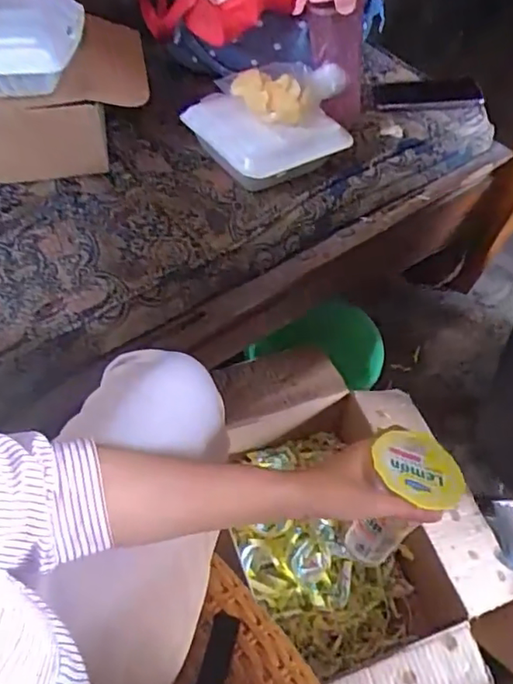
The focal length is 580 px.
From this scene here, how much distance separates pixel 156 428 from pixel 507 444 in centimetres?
64.7

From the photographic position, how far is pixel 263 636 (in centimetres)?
50.0

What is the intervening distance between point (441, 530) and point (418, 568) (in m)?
0.106

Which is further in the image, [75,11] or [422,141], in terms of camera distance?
[422,141]

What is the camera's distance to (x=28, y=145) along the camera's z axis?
0.744 meters

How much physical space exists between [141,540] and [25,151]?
0.553 m

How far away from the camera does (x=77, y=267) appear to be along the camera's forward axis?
688mm

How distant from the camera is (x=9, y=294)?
665 millimetres

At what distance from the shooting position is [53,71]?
0.666m

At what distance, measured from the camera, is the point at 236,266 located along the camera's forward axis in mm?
743

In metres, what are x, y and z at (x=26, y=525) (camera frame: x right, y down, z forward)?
(-0.151, 0.121, 0.376)

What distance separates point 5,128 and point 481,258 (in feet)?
2.766

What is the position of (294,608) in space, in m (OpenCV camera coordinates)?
(0.050, 0.353, 0.760)

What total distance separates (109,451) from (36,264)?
0.345m

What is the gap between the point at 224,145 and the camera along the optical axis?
744 millimetres

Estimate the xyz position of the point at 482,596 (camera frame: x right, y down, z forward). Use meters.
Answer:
(0.284, 0.320, 0.724)

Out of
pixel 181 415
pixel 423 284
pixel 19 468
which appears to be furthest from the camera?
pixel 423 284

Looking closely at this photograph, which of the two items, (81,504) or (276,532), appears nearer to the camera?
(81,504)

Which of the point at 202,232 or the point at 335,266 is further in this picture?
the point at 335,266

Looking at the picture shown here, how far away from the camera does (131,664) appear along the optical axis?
443 millimetres

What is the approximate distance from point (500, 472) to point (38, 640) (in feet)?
2.654

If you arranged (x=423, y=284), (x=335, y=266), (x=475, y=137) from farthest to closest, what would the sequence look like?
(x=423, y=284) → (x=475, y=137) → (x=335, y=266)

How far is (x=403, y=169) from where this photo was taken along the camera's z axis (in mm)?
845
